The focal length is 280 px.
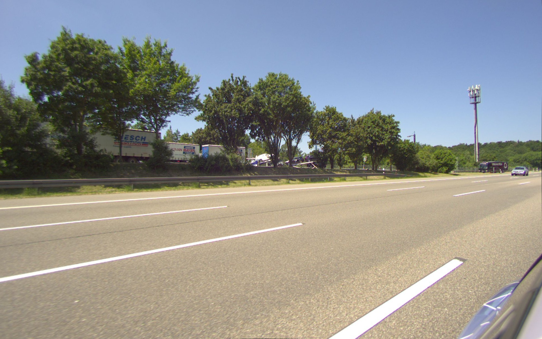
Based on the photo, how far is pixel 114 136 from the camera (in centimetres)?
2496

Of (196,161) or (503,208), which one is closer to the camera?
(503,208)

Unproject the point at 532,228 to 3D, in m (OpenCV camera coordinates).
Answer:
(6.44, 1.46, 6.80)

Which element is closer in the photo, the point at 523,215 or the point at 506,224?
the point at 506,224

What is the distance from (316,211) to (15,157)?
60.9 ft

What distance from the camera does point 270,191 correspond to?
16.2 meters

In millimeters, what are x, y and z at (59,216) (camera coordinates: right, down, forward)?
(-5833, 1349, 7883)

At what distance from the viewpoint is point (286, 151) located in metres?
38.6

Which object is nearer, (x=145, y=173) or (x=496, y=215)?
(x=496, y=215)

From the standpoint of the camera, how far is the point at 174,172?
24631mm

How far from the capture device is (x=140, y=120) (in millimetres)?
24799

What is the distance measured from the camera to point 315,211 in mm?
9103

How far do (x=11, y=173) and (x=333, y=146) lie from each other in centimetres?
3353

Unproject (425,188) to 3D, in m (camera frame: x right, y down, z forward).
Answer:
(11.16, 1.46, 19.75)

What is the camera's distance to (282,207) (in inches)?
384

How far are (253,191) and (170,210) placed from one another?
7.02 m

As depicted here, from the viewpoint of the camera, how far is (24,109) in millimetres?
17015

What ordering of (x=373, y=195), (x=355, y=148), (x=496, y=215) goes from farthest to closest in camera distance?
(x=355, y=148)
(x=373, y=195)
(x=496, y=215)

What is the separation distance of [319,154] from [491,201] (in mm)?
27473

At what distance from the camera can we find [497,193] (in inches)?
618

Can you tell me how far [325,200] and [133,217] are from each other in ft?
24.2

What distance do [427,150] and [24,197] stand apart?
62.3 metres

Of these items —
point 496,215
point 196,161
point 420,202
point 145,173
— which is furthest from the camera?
point 196,161
